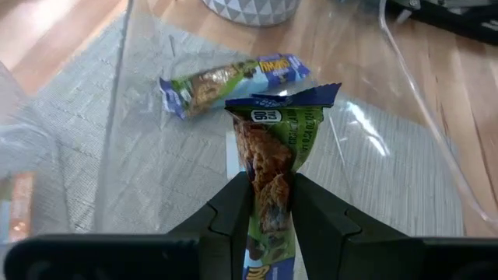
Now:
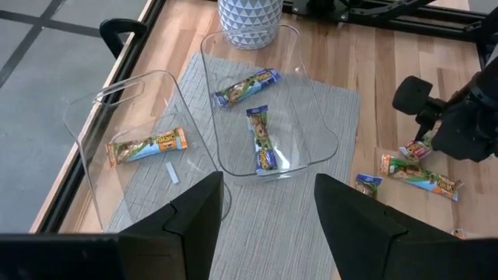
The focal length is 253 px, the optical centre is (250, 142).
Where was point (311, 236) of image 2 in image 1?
out of view
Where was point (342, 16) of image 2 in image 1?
[412, 2]
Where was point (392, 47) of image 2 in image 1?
[487, 67]
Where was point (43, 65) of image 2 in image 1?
out of view
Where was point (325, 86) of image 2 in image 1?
[389, 118]
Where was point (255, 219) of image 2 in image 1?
out of view
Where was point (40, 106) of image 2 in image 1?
out of view
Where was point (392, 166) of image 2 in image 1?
out of view
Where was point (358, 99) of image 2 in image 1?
[453, 152]
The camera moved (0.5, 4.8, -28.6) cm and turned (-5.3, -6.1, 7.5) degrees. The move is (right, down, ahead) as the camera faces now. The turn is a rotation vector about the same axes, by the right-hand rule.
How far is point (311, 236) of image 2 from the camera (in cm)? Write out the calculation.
Same point in image 1: out of view, so can't triangulate
Depth by eye ≈ 40.2 cm
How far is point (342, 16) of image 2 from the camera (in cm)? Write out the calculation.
Same point in image 1: (412, 2)
Lens distortion: small
Without the rotation = (412, 2) rotated by (5.3, 6.1, -7.5) degrees = (441, -69)
Shift in x = 441 - 342 = 99 px
Pixels from centre = 441 - 250 = 191 px
Depth = (focal length * move right - pixels from centre * move ahead) / shift = (253 * 0.5 - 191 * (-28.6)) / 99 = (126.5 - (-5462.6)) / 99 = 5589.1 / 99 = 56.5 cm
